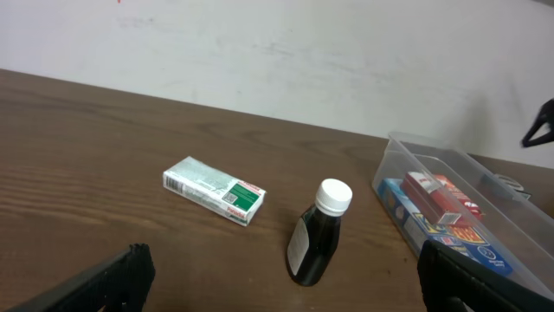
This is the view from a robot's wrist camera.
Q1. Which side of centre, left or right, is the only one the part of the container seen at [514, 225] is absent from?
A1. left

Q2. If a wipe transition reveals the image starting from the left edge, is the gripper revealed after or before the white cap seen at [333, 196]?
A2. before

